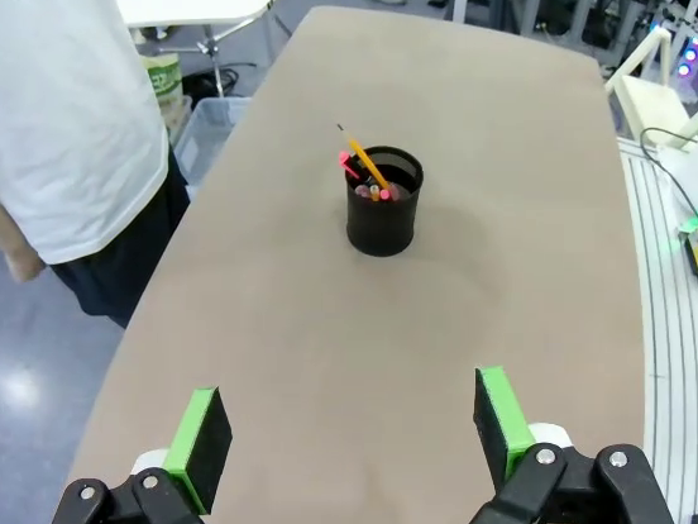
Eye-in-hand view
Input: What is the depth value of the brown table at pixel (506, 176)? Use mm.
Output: about 604 mm
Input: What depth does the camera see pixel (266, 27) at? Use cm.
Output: about 111.7 cm
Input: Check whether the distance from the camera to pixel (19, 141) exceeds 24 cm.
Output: yes
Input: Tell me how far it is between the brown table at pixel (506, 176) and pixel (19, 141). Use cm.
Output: about 67.5 cm
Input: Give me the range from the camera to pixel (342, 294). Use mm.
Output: about 513 mm
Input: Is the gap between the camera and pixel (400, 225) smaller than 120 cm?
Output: yes
